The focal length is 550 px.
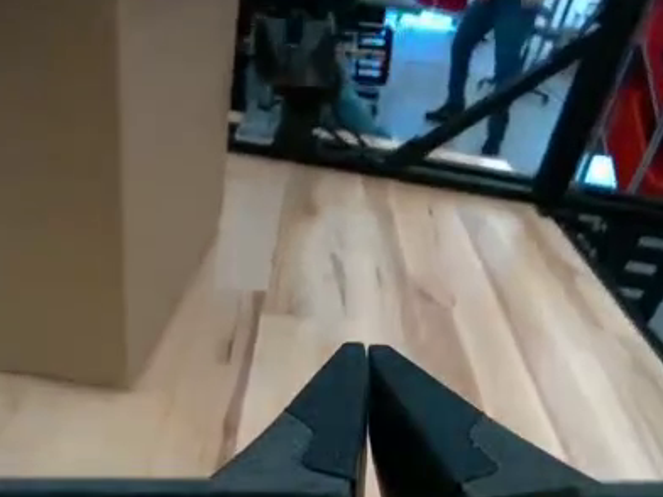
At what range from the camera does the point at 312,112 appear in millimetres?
709

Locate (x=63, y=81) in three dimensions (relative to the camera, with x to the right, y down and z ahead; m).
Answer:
(-0.114, -0.071, 0.233)

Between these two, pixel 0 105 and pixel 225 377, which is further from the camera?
pixel 225 377

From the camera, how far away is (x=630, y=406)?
41.6 cm

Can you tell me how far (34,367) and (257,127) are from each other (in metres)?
0.512

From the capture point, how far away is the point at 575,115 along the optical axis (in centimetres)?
72.0

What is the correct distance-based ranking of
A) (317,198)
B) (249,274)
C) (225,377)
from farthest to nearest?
(317,198), (249,274), (225,377)

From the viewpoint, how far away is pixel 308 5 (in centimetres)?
52.2

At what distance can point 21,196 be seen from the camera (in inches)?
10.24

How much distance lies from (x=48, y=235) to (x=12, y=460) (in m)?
0.116

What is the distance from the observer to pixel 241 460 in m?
0.060

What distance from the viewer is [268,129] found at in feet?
2.491

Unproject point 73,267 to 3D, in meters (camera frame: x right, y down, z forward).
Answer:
(-0.134, 0.010, 0.281)

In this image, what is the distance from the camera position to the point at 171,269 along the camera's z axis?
0.378 m

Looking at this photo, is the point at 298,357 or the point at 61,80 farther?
the point at 298,357

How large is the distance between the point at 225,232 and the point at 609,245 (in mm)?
600

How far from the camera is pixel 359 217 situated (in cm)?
62.2

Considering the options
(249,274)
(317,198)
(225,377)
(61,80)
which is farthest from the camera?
(317,198)

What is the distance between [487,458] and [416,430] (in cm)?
1.1

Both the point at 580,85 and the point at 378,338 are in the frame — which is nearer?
the point at 378,338

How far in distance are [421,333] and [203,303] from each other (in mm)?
177

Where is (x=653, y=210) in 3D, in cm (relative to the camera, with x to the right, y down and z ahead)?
(46.9, -5.5, 80.4)

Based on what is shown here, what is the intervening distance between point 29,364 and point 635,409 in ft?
1.394
